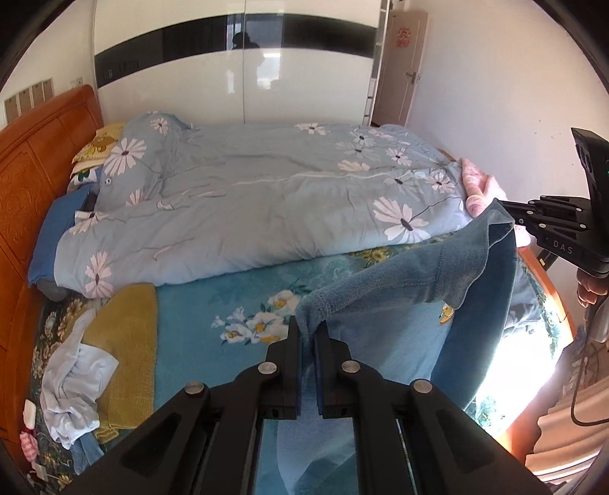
Query: How far back from the lens is the grey-blue floral duvet at <248, 198> (m)? A rough figure will do. Reply in plain English.
Result: Estimated at 0.69 m.
Query: Based on this photo, what's the distance between point <339, 262> and point <184, 88> (m)? A rough figure will do. Reply in plain English.
Result: About 1.50 m.
Query: Which is closer: point <392, 151>, the mustard garment at <125, 334>? Reply in plain English.
Result: The closer one is the mustard garment at <125, 334>.
Query: What is the depth value of point <411, 324> (m)? A rough figure will do. Reply in plain English.
Result: It's about 0.14 m away.
Query: Estimate the camera's range to point <373, 247>. Measure in m. A rough figure will do. Reply in plain English.
Result: About 0.65 m.
Query: How far away from the viewer does point <389, 120> sit (m)? A rough figure will do. Reply in plain English.
Result: Point <389, 120> sits about 2.30 m away.
Query: What's the depth to point <184, 88> (m)? A rough figure will do. Reply in plain English.
Result: About 1.07 m from the camera.
Query: From the mustard garment at <125, 334>, how far is the grey-blue floral duvet at <248, 198> (m)? A rough figure will do. Reply in plain English.
Result: roughly 0.53 m
